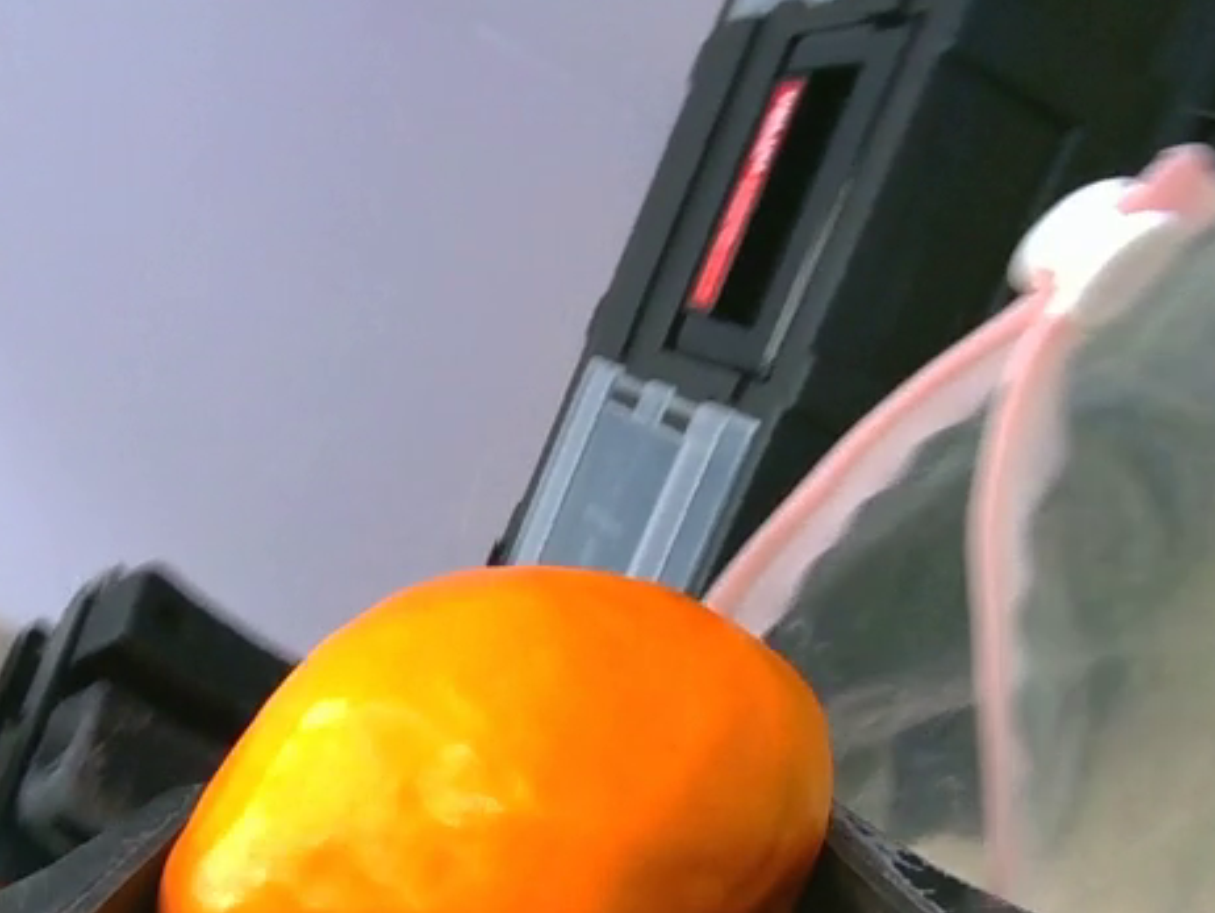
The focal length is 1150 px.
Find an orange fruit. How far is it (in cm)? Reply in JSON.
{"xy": [500, 840], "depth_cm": 9.2}
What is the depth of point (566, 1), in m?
0.80
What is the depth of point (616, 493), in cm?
44.5
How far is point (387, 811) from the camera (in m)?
0.09
